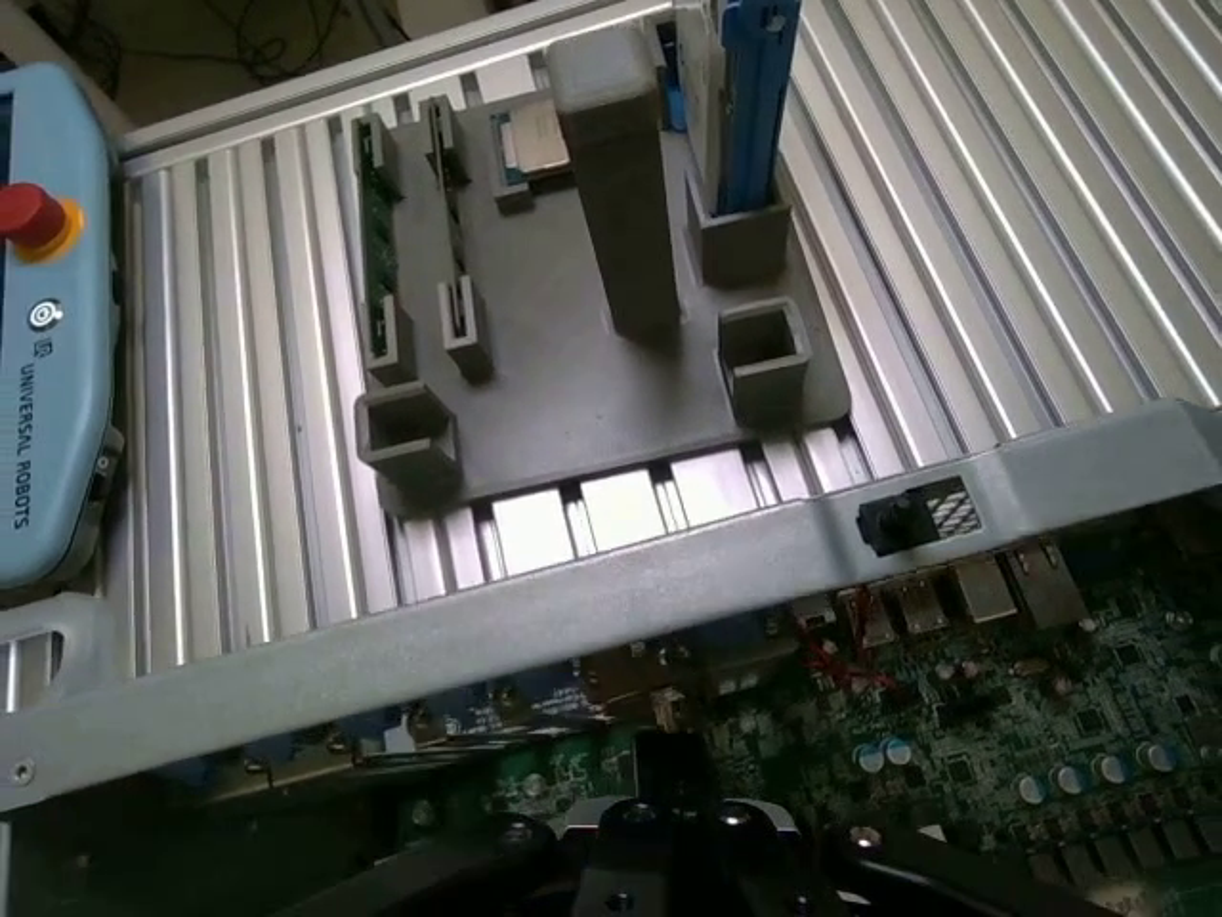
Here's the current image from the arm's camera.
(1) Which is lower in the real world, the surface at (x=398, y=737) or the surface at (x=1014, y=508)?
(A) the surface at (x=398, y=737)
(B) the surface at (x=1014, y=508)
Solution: A
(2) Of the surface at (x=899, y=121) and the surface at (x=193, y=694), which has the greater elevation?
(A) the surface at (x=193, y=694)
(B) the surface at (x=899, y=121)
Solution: A
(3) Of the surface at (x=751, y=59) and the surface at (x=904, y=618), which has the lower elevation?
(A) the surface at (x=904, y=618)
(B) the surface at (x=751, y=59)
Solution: A
